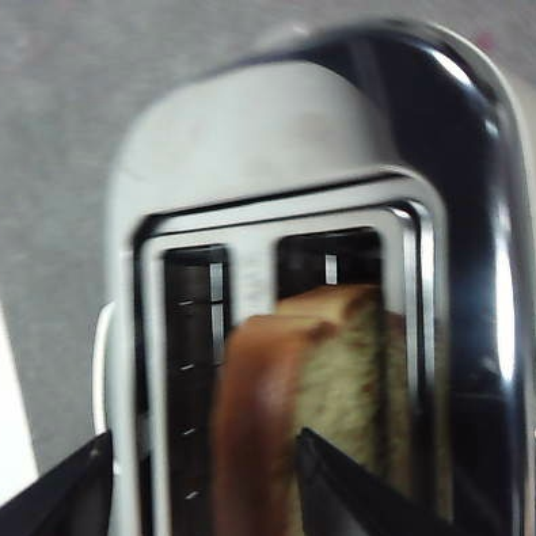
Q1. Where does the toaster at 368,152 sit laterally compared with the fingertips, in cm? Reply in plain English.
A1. Lining my fingers up with the toaster at 368,152 takes a sideways move of 4cm right.

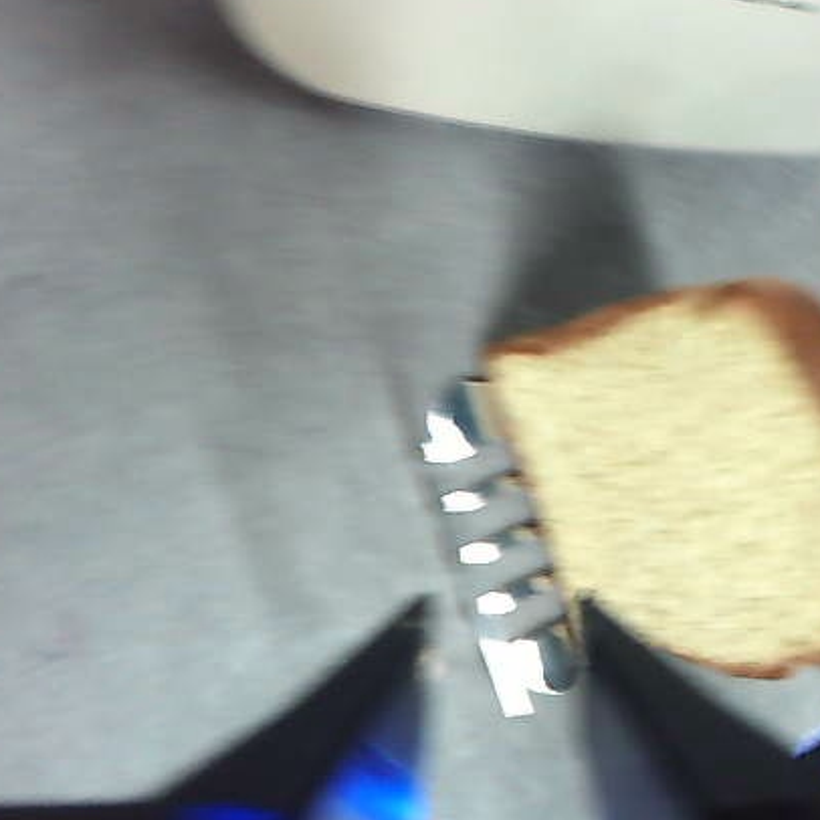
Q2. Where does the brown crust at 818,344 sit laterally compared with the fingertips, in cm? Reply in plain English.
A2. Lining my fingers up with the brown crust at 818,344 takes a sideways move of 10cm right.

